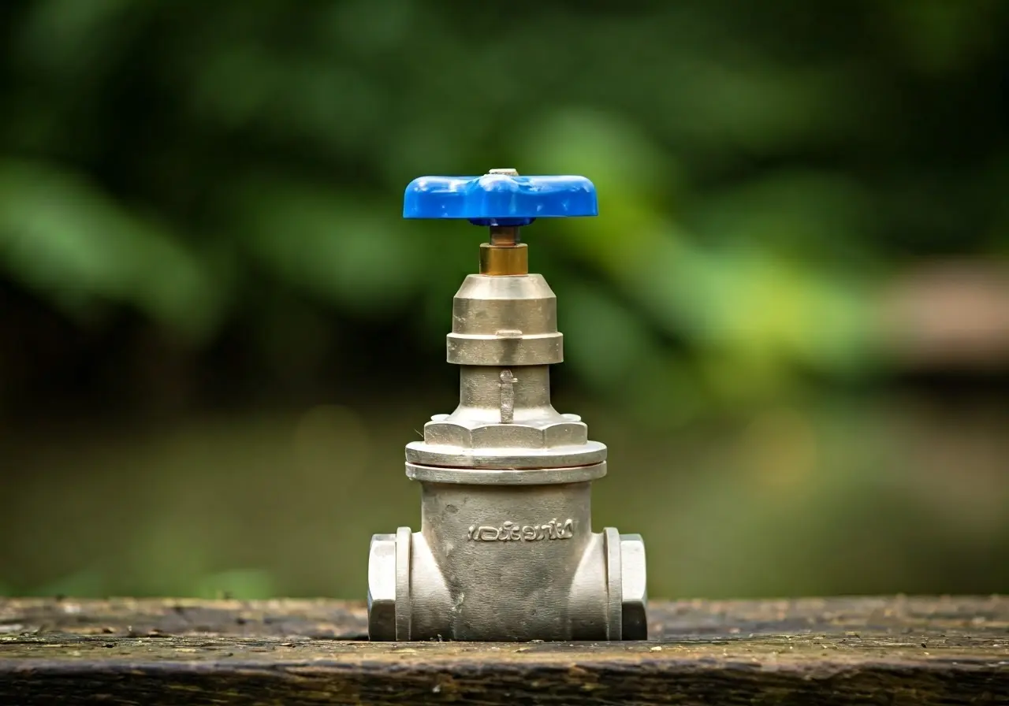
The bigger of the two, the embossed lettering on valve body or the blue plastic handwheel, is the blue plastic handwheel.
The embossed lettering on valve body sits 24 in from the camera.
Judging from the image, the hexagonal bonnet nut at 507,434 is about 2 in long.
